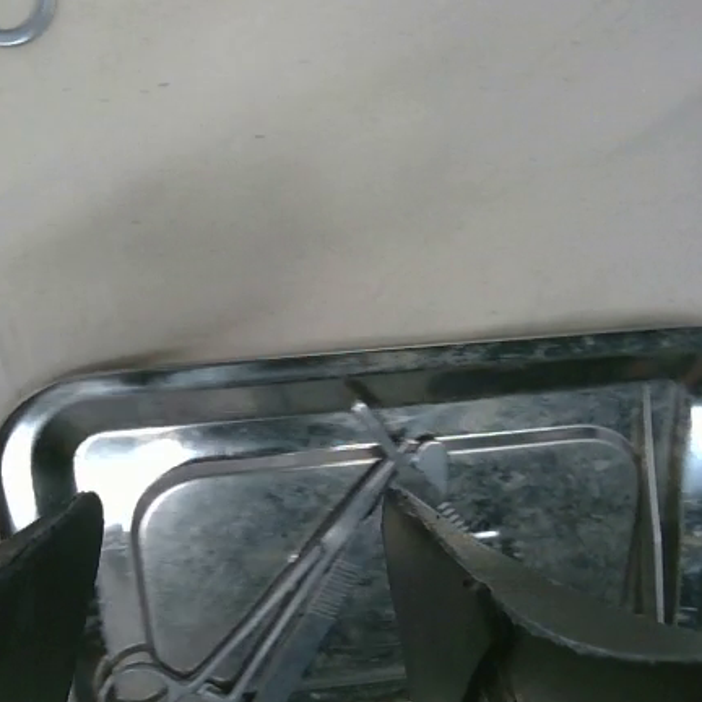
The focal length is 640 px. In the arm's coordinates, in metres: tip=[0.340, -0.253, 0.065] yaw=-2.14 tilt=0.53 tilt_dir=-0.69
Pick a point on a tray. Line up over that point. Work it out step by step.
Tray: at (613, 454)
Spot straight below the gripper: (238, 427)
Offset right in the picture ~ 0.123 m
Offset up in the picture ~ -0.012 m
Picture right, in the arm's axes = (cos(yaw), sin(yaw)) = (cos(-2.14), sin(-2.14)) = (-0.539, -0.842)
Picture up, in the arm's axes = (-sin(yaw), cos(yaw)) = (0.842, -0.539)
Move = offset right * picture right + offset up * picture up = 0.123 * (-0.539, -0.842) + (-0.012) * (0.842, -0.539) = (-0.076, -0.097) m
Goal = tip + move = (0.340, -0.253) + (-0.076, -0.097) = (0.264, -0.350) m
Distance to move = sqrt((-0.076)**2 + (-0.097)**2) = 0.123 m
Already lined up (within 0.02 m)? 0.123 >= 0.02, so no
